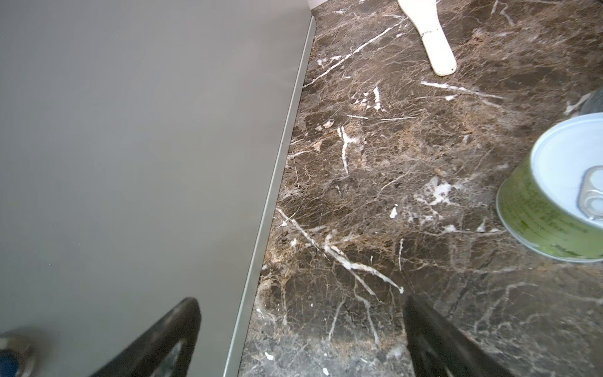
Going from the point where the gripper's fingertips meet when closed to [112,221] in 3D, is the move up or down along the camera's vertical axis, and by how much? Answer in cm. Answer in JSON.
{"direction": "up", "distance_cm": 3.1}

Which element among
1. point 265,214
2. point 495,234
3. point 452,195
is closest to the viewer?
point 495,234

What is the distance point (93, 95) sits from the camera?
11.5 cm

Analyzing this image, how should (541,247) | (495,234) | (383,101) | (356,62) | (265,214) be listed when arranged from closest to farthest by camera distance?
(541,247) < (495,234) < (265,214) < (383,101) < (356,62)

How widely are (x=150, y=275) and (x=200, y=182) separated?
0.234 ft

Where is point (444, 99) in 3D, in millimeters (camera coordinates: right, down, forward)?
(167, -96, 246)

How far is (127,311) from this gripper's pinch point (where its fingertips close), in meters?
0.112

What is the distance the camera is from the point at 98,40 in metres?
0.118

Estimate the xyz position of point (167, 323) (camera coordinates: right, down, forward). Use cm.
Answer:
(-4.8, 4.6, 7.5)

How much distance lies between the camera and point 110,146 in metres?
0.122

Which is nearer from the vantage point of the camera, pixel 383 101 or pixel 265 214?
pixel 265 214

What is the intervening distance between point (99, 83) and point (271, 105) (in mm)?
182

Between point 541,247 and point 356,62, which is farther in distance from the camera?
point 356,62

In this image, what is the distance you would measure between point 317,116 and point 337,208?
0.141 metres

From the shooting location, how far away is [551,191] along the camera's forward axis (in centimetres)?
12.8

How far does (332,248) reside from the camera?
22.6 cm

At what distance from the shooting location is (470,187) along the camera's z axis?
0.199m

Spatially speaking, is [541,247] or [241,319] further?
[241,319]

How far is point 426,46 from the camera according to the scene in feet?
0.937

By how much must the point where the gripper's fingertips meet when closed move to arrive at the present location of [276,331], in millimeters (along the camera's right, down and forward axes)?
(-24, 87, 119)

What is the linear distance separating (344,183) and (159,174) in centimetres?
18.4

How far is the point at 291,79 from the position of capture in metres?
0.329

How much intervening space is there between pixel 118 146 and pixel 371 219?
21.4cm

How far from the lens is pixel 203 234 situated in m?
0.179

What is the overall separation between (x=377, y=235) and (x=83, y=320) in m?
0.218

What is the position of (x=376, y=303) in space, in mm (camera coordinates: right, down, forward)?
(68, 99, 191)

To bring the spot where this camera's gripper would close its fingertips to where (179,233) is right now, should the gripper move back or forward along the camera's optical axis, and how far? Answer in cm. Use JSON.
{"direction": "forward", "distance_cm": 6.6}
